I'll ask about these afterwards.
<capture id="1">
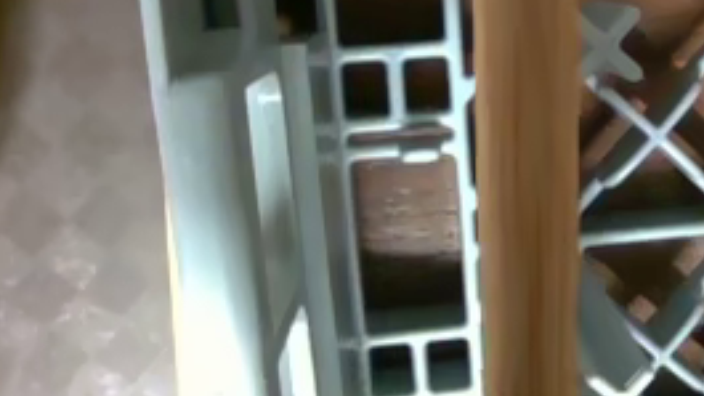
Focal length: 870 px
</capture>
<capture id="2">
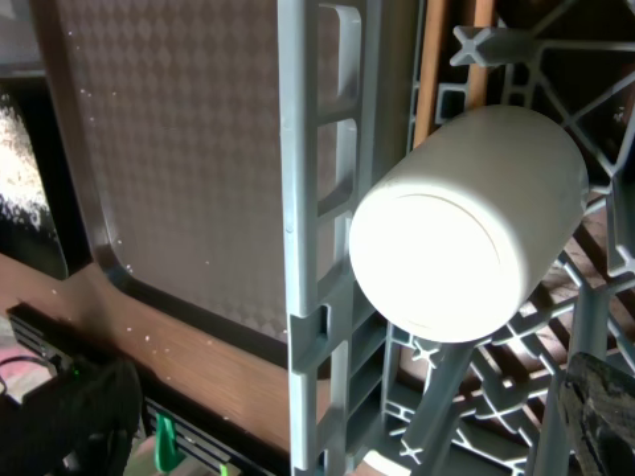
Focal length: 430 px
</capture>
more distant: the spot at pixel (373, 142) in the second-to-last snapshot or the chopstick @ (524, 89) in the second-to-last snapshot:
The spot at pixel (373, 142) in the second-to-last snapshot.
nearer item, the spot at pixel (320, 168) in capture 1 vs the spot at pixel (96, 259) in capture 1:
The spot at pixel (320, 168) in capture 1.
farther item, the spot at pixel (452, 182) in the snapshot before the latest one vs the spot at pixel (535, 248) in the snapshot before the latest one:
The spot at pixel (452, 182) in the snapshot before the latest one.
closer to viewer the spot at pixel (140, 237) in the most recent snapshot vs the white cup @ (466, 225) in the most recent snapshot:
The white cup @ (466, 225) in the most recent snapshot.
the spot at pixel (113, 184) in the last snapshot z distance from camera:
16 in.
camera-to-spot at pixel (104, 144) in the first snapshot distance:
8 in.
